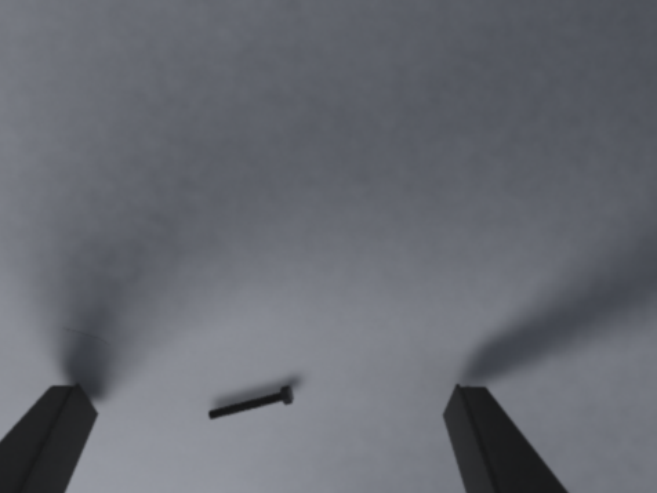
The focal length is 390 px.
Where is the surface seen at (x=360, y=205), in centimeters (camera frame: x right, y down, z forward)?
(0.6, -0.8, 8.3)

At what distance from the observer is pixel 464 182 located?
0.083 m

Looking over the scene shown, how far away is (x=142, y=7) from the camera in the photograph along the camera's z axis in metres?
0.060

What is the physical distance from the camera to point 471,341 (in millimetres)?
110

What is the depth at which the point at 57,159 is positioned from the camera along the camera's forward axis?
0.071m

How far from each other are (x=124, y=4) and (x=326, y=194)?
0.046 m

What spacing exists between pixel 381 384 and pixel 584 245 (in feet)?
0.210

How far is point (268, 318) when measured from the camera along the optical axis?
0.099 meters

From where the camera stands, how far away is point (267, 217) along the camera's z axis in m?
0.083

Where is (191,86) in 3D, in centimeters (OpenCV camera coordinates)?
(-2.4, -2.8, 6.7)

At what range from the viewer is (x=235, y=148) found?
74mm

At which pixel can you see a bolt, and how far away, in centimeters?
[254, 402], 11.3 centimeters

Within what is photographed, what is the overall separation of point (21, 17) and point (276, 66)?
0.133 ft

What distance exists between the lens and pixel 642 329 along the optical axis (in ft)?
0.372
